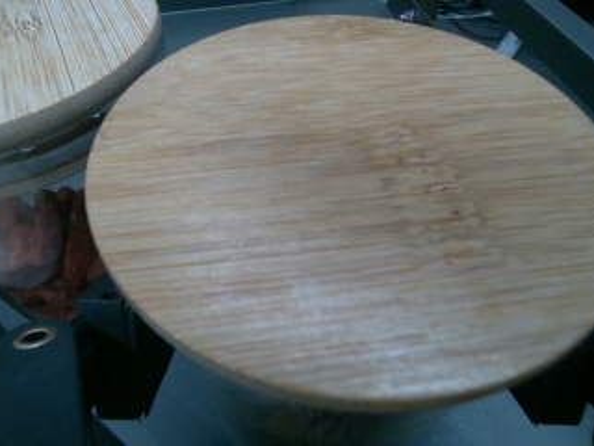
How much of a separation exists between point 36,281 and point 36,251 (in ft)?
0.040

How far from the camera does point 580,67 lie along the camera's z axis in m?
0.127

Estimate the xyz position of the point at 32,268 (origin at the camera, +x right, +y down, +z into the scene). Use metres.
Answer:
(-0.059, 0.010, 0.088)

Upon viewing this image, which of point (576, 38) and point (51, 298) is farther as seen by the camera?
point (576, 38)

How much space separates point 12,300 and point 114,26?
7.5cm

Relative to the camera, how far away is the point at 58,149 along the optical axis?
65mm

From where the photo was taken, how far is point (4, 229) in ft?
0.248

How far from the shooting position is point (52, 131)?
0.201 feet

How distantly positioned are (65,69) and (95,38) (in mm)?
10

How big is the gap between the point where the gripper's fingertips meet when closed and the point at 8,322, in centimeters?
10.5

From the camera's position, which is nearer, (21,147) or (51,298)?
(21,147)

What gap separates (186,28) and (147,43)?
0.215 m

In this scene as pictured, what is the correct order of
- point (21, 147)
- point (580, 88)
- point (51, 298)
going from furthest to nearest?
point (580, 88), point (51, 298), point (21, 147)

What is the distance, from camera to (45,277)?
9.2 cm

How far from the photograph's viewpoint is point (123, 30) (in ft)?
0.237

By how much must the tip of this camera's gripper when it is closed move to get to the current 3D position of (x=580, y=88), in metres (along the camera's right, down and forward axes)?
(0.083, -0.049, 0.016)

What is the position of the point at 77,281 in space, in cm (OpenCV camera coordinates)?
(-5.2, 1.4, 9.4)

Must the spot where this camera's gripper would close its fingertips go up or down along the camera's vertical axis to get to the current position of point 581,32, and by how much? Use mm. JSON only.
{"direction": "up", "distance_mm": 68}

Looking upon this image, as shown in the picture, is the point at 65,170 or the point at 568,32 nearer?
the point at 65,170

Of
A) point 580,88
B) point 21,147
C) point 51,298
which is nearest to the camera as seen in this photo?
point 21,147

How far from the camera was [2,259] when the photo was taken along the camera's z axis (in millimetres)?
83

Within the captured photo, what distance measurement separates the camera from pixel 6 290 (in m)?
0.097

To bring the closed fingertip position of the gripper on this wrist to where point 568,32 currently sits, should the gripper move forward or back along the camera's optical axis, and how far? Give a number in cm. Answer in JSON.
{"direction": "forward", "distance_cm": 1.9}

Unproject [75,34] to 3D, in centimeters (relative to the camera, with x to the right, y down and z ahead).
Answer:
(-4.0, -3.4, 7.2)

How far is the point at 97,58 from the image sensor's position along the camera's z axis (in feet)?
0.218

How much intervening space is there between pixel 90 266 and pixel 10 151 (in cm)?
4.0
